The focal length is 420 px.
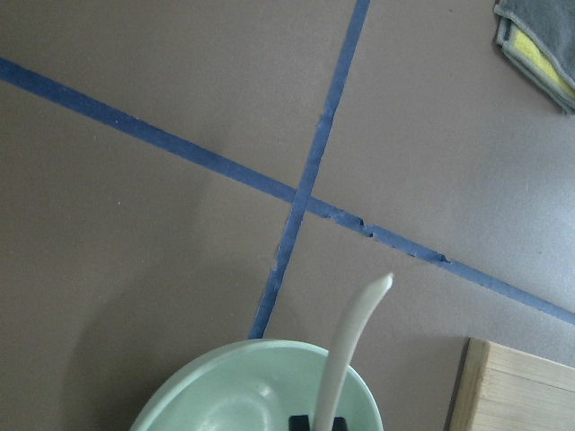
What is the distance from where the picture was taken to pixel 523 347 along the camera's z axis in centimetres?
35.6

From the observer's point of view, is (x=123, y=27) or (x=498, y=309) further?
(x=498, y=309)

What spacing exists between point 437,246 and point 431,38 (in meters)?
0.156

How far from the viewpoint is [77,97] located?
20.7 cm

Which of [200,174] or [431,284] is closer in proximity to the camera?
[200,174]

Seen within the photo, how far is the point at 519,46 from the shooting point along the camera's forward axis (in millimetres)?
344

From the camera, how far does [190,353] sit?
23.1 centimetres

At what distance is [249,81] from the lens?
247mm

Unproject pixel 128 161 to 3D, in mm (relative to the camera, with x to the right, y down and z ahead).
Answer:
(-83, -30, 217)

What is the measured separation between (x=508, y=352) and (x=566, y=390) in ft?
0.286

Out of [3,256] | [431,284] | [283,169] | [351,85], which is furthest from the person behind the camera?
[431,284]

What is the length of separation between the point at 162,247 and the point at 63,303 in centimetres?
5.4

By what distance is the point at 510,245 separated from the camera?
350 millimetres

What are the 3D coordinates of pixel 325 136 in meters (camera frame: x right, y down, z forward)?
(0.024, -0.053, 0.270)

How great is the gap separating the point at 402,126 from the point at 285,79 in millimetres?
95

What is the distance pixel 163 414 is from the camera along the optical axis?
0.200m

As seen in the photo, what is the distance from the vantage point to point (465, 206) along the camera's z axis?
12.85 inches
